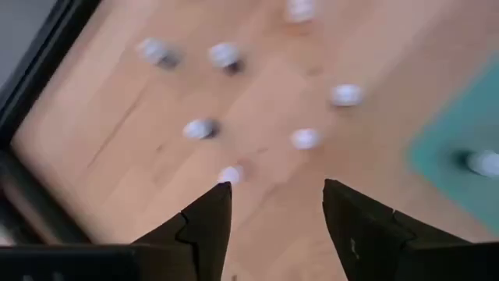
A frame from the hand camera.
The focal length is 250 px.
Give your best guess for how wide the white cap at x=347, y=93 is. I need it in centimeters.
2.0 centimeters
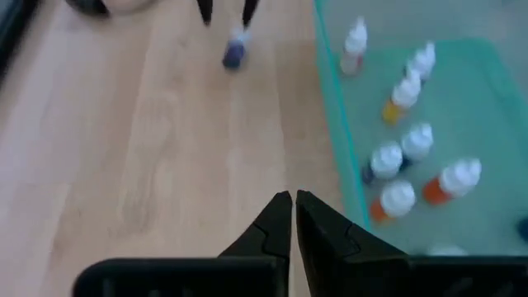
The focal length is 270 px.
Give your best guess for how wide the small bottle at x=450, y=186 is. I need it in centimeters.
2.1 centimeters
